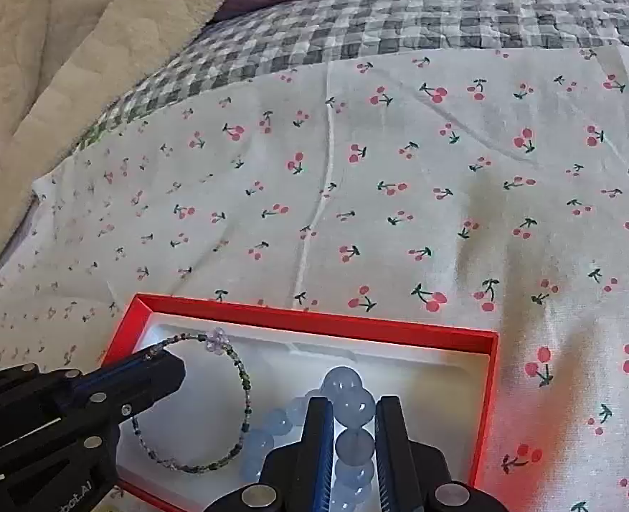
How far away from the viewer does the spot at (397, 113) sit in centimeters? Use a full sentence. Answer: Measured from the camera, the spot at (397, 113) is 28.3 cm away.
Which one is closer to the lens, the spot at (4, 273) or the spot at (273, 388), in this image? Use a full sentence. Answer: Of the spot at (4, 273) and the spot at (273, 388), nearest the camera position is the spot at (273, 388).
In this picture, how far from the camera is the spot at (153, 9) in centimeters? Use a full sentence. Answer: In camera coordinates, the spot at (153, 9) has a depth of 49.7 cm.
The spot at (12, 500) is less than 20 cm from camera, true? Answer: yes
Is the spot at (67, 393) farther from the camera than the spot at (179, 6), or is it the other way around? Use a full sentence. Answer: In this photo, of the spot at (67, 393) and the spot at (179, 6), the more distant one is the spot at (179, 6).
